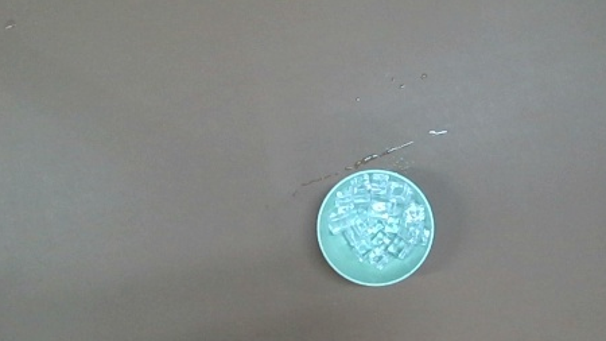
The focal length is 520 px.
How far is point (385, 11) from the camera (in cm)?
62.6
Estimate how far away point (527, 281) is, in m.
0.649
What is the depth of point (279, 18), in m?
0.630
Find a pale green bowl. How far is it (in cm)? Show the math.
Pixel: (338, 254)
Opposite edges: (317, 228), (434, 228)
Size in pixels = 434 − 317 = 117 px
True size ≈ 13.6 cm
Distance = focal length × true size ÷ size in pixels = 520 × 13.6 ÷ 117 = 60.4 cm
